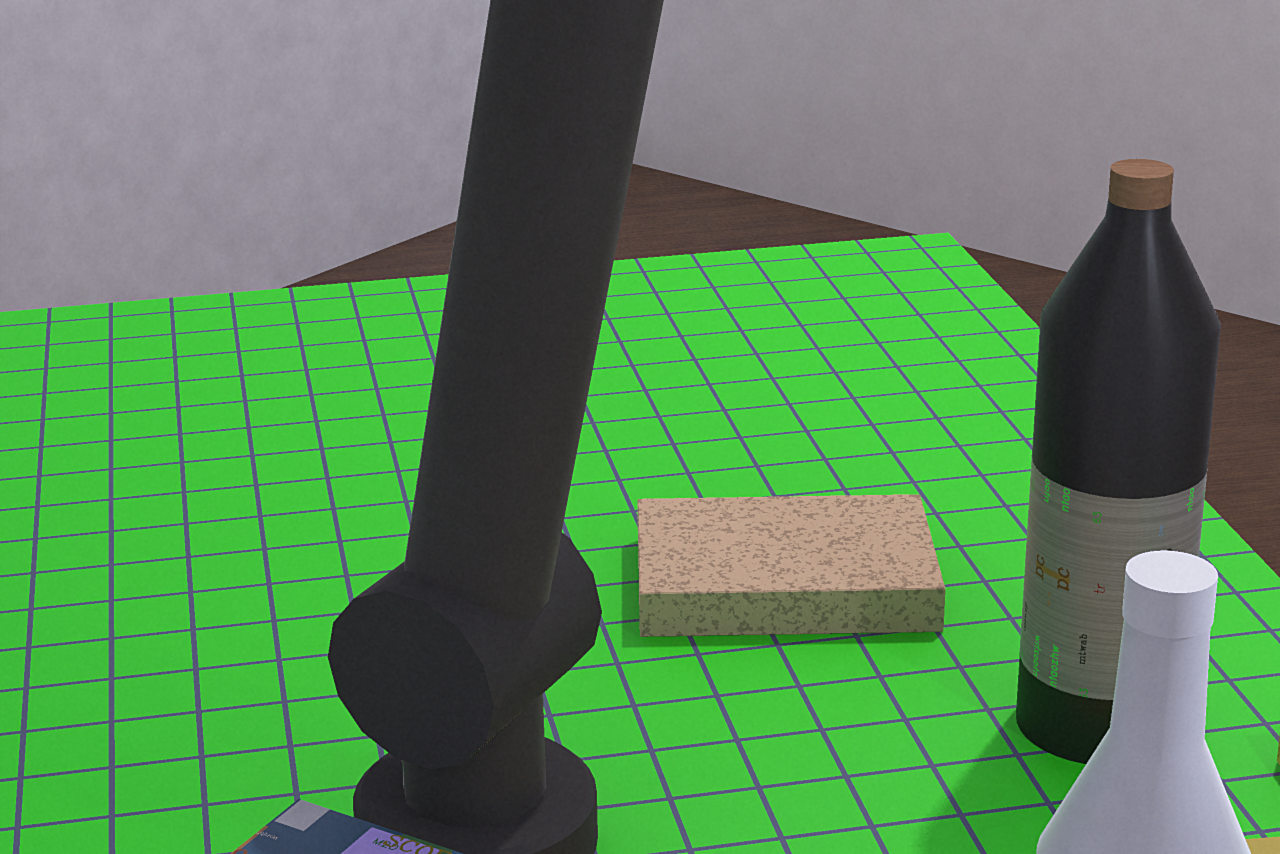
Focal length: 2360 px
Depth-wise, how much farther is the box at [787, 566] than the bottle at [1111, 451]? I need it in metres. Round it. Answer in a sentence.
My estimate is 0.2 meters.
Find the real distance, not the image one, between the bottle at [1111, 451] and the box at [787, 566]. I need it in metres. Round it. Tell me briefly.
Best guess: 0.3 meters.
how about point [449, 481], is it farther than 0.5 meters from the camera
Yes.
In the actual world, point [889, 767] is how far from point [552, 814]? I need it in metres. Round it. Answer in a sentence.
It comes to 0.2 meters.
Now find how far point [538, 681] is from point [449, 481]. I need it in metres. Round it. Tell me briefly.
Approximately 0.1 meters.
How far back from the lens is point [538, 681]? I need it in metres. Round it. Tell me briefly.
About 1.1 meters.
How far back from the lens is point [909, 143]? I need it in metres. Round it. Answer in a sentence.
I'd say 4.3 meters.
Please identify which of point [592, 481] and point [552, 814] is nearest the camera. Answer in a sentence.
Point [552, 814] is nearer the lens.
